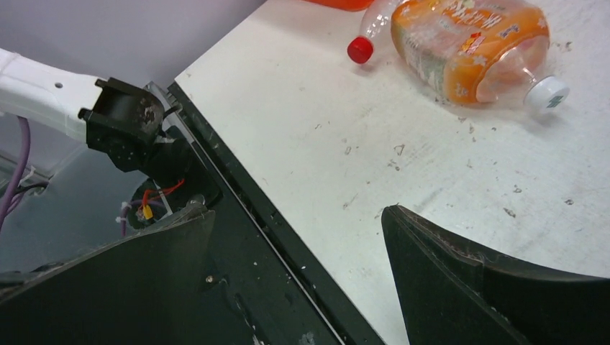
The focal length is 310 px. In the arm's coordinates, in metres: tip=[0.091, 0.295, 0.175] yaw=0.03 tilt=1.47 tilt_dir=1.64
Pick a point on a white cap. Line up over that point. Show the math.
White cap: pixel (549, 93)
Where the gripper would land: (375, 289)
Offset right in the picture: about 0.179 m
Offset up in the picture: about 0.134 m
Picture right, in the arm's axes = (cos(yaw), sin(yaw)) = (cos(0.03), sin(0.03)) = (1.000, 0.030)
Picture up, in the arm's axes = (-sin(yaw), cos(yaw)) = (-0.030, 1.000)
Move = offset right * picture right + offset up * picture up = 0.179 * (1.000, 0.030) + 0.134 * (-0.030, 1.000) = (0.175, 0.139) m
Goal = tip + move = (0.091, 0.295) + (0.175, 0.139) = (0.266, 0.434) m
Distance to move = sqrt(0.175^2 + 0.139^2) = 0.223 m
Already lined up (within 0.02 m)? 0.223 >= 0.02, so no
